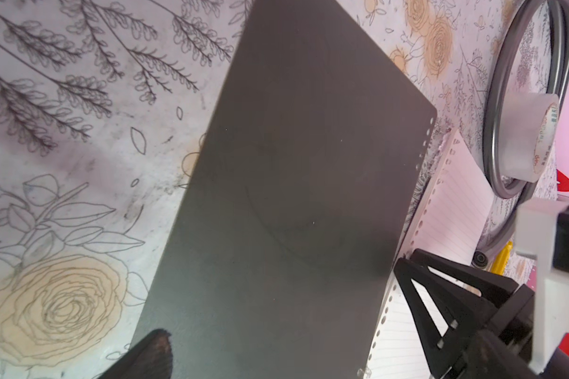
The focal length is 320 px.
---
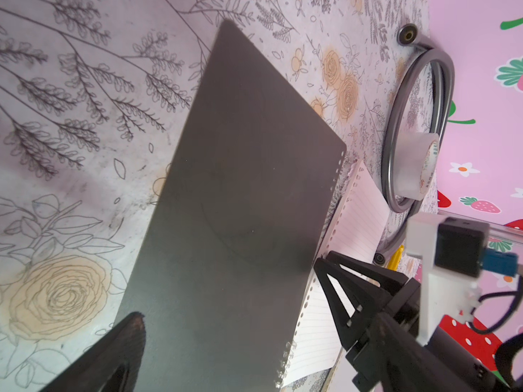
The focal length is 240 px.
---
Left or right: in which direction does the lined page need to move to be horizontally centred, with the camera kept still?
left
